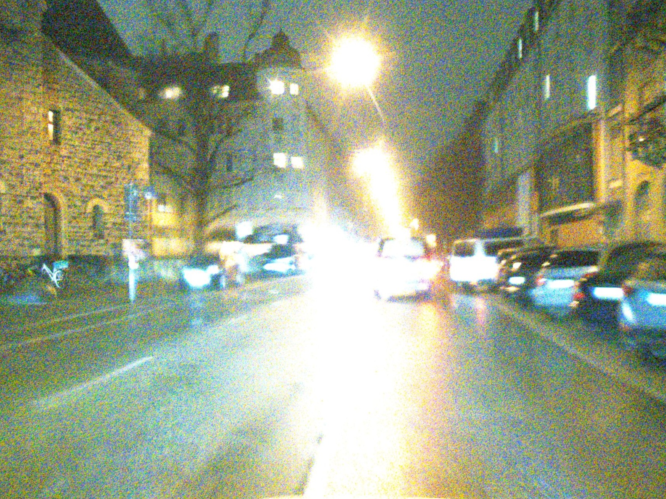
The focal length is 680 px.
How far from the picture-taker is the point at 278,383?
8.00m

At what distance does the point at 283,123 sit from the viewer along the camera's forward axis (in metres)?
66.8

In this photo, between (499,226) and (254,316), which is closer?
(254,316)

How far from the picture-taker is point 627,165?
96.1 ft

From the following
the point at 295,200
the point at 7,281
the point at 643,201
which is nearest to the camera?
the point at 7,281

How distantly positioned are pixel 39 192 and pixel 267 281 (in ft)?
53.2

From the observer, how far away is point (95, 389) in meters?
7.47

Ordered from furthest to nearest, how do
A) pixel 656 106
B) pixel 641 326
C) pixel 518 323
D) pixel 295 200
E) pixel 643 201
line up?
1. pixel 295 200
2. pixel 643 201
3. pixel 656 106
4. pixel 518 323
5. pixel 641 326

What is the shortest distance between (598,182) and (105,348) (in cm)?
2874

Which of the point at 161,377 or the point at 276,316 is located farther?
the point at 276,316

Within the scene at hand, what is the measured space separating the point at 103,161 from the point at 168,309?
45.7 feet

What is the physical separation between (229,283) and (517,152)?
38516 millimetres

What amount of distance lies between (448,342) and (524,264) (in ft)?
22.5

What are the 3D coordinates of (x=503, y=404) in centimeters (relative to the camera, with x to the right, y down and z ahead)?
(180, 156, 721)

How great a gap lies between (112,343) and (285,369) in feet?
12.8

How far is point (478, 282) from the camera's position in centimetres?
2522

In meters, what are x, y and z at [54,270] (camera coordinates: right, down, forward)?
(-10.52, 0.78, 25.40)

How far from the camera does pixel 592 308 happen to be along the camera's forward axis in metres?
11.1

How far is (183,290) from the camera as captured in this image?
974 inches

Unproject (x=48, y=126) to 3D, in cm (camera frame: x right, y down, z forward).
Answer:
(-1187, -489, 2800)

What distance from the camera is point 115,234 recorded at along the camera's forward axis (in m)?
30.8

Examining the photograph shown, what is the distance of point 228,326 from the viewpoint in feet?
45.8

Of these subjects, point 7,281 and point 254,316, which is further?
point 7,281
